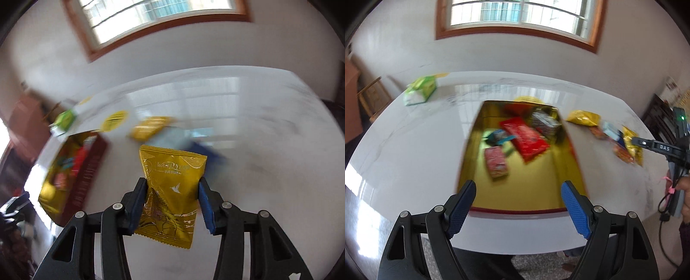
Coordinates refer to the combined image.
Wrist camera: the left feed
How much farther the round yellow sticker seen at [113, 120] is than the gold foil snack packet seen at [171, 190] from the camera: 276 mm.
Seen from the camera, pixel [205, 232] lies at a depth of 141 mm.
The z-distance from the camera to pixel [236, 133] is 225 mm.
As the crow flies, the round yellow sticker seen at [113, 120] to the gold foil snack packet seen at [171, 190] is 348 mm.
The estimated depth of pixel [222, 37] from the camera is 715 mm.
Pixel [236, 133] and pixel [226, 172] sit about 82 mm from each other.
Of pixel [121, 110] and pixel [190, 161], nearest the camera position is pixel [190, 161].
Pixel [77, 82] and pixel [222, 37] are 1606 mm apart.
